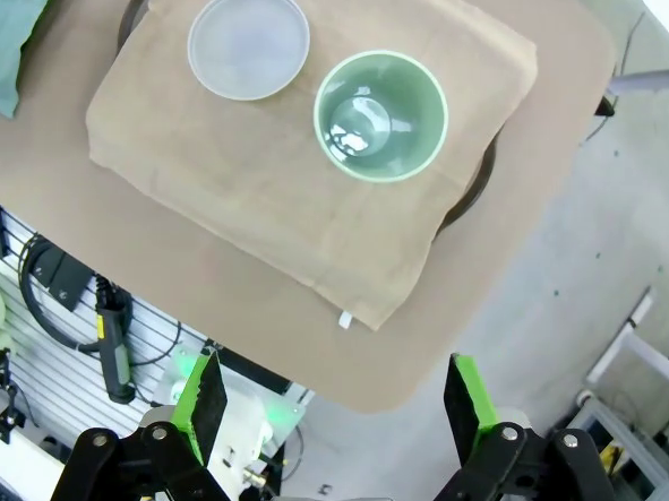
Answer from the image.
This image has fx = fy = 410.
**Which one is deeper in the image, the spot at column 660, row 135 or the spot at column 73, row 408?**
spot at column 660, row 135

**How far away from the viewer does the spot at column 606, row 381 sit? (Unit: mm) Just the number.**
1476

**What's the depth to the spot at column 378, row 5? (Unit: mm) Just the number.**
366

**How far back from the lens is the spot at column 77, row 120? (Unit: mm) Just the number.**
396

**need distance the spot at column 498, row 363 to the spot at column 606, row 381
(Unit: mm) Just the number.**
603

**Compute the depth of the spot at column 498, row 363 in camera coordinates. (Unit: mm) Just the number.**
1437

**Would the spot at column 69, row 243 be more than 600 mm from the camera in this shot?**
no

